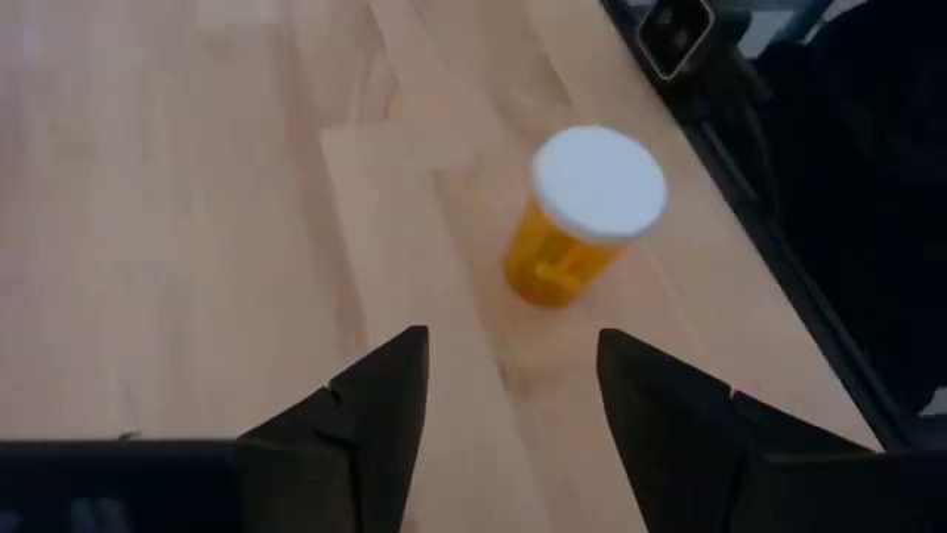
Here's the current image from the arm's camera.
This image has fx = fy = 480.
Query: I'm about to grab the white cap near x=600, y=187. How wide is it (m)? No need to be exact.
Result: 0.04 m.
